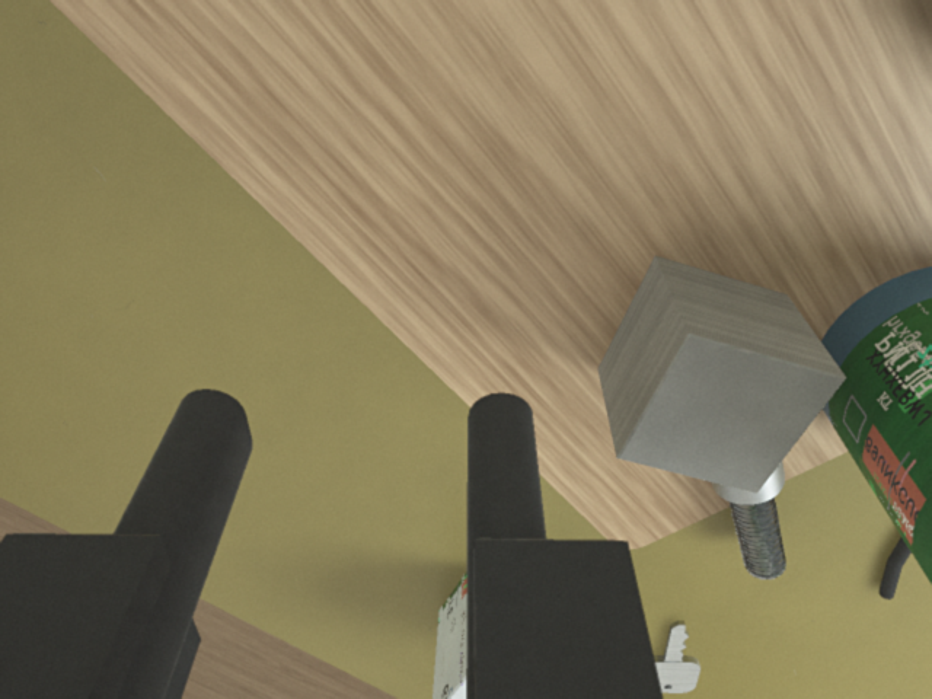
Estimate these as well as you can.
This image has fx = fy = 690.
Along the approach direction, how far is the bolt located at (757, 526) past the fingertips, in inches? It's 2.1 inches.
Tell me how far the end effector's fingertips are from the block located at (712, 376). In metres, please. Looks like 0.094 metres.
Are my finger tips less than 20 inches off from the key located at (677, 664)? Yes.
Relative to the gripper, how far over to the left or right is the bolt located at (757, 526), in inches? About 5.1 inches to the right, I think.
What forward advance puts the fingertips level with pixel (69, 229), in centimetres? Roughly 8.4 centimetres ahead of the tips.
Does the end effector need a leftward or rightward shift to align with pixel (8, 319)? From what I can see, left.
